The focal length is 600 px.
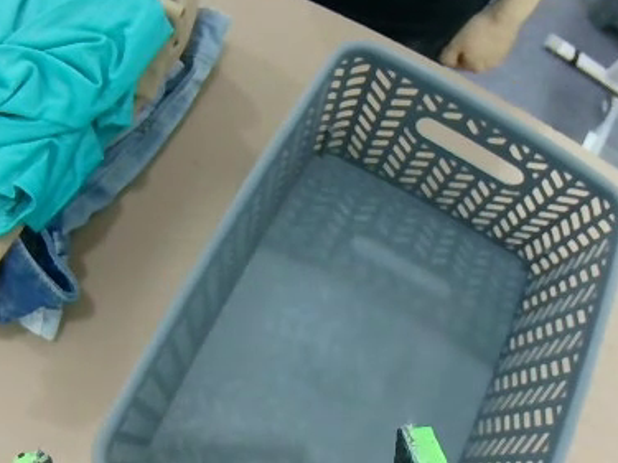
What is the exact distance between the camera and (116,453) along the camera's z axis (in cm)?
27.1

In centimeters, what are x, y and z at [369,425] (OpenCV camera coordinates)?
(4.2, 13.4, 39.6)

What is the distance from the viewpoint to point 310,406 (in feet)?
1.297

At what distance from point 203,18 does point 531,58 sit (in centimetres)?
159.8

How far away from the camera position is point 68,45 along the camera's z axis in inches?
12.31

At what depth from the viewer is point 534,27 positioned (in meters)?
1.862

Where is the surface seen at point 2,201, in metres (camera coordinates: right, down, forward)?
(-0.167, -0.020, 0.299)

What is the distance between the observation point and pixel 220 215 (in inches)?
17.43

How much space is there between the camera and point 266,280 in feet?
1.392

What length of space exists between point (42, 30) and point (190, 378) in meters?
0.241

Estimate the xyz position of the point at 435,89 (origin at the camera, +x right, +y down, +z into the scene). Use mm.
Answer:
(80, -92, 372)

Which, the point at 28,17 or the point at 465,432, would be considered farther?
the point at 465,432

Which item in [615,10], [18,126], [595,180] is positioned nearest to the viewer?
[18,126]

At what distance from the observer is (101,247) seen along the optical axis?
41.8 centimetres

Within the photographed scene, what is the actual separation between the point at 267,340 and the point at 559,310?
0.660 ft

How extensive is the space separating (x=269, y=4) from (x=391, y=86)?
207mm

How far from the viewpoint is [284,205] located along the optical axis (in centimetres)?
44.8

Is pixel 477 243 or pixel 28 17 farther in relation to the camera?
pixel 477 243

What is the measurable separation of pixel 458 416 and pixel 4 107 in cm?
36.2

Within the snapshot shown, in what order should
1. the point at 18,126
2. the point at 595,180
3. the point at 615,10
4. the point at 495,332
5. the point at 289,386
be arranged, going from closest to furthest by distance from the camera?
the point at 18,126
the point at 595,180
the point at 289,386
the point at 495,332
the point at 615,10

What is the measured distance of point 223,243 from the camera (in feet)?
1.020

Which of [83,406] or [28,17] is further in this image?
[83,406]

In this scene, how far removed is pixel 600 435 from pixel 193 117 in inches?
16.40
